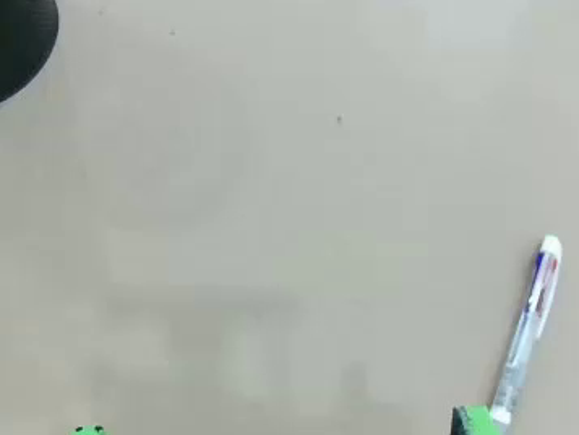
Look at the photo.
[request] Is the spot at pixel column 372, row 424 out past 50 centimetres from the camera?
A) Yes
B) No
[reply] B
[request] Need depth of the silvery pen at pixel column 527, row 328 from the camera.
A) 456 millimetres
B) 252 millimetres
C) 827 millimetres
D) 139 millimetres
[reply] B
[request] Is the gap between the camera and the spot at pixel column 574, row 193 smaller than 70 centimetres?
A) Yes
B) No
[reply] A
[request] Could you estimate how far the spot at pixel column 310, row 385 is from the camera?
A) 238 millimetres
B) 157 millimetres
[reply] A
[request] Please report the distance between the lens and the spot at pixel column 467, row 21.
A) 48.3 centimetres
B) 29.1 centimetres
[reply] B
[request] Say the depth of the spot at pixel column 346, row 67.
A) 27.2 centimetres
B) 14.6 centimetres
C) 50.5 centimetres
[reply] A
